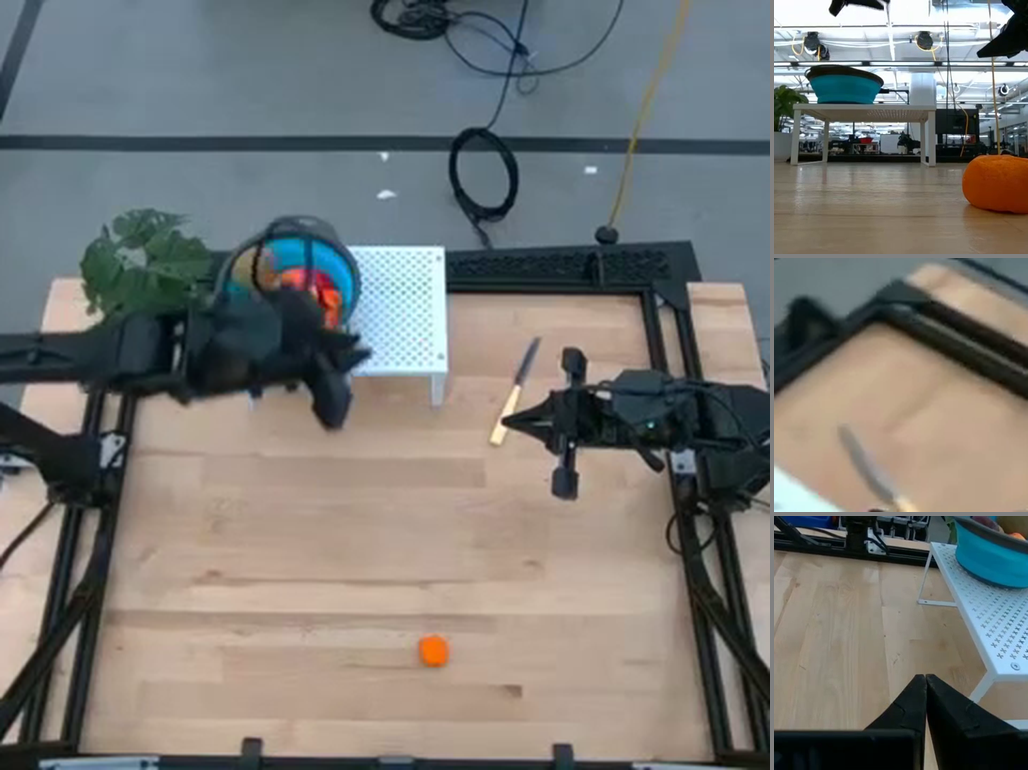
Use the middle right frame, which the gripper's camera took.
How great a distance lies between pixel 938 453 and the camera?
22.34 inches

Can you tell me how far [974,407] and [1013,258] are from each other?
2.310m

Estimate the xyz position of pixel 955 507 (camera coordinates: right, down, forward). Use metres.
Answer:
(0.052, 0.117, 0.517)

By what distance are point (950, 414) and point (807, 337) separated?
19.7 cm

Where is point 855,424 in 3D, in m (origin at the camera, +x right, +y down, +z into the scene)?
(-0.048, 0.042, 0.580)

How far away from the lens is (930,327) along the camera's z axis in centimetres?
70.7

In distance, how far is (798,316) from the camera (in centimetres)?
67.2

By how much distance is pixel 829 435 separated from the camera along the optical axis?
562 mm

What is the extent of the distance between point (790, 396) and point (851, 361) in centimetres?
9.4

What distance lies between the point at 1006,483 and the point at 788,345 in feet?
0.991

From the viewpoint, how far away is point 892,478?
0.533m

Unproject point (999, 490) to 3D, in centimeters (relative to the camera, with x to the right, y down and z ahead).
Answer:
(9.9, 10.6, 54.3)

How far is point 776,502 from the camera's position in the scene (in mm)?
330

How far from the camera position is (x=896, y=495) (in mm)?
510

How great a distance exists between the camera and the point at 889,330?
0.710 metres

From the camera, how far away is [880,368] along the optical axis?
0.654 metres
